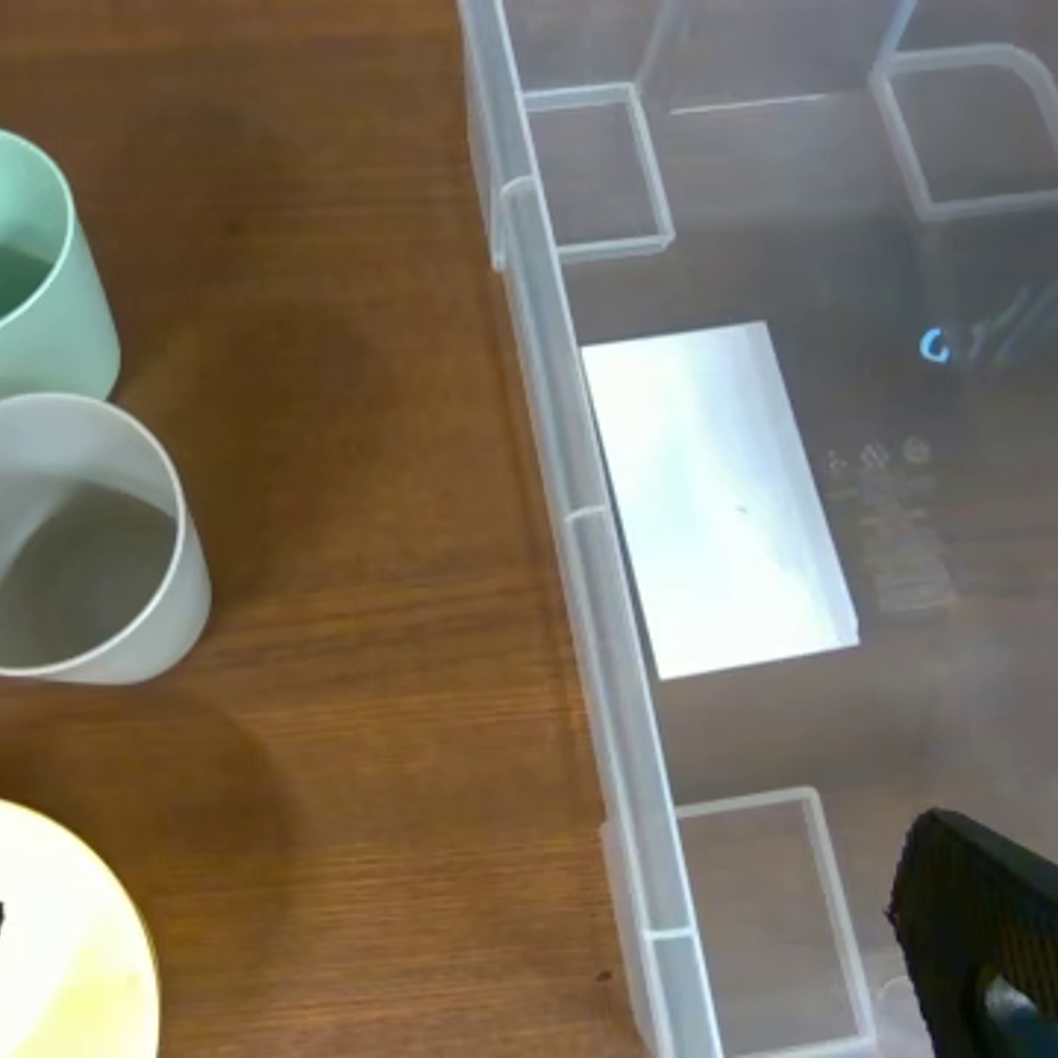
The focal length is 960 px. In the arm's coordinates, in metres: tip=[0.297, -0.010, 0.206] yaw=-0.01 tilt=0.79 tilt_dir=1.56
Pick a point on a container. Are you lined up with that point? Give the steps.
Container: at (968, 236)
Where the gripper would land if lowered vertically: (441, 865)
Gap right in the image ≈ 0.204 m
Gap up in the image ≈ 0.236 m
Image right, in the arm's axes = (cos(yaw), sin(yaw)) = (cos(-0.01), sin(-0.01)) = (1.000, -0.010)
Image up, in the arm's axes = (-sin(yaw), cos(yaw)) = (0.010, 1.000)
Move = gap right * image right + gap up * image up = 0.204 * (1.000, -0.010) + 0.236 * (0.010, 1.000) = (0.206, 0.234) m
New position = tip + move = (0.297, -0.010) + (0.206, 0.234) = (0.503, 0.224) m
Length of the move = sqrt(0.206^2 + 0.234^2) = 0.312 m
Lined up (within 0.02 m)? 0.312 >= 0.02, so no
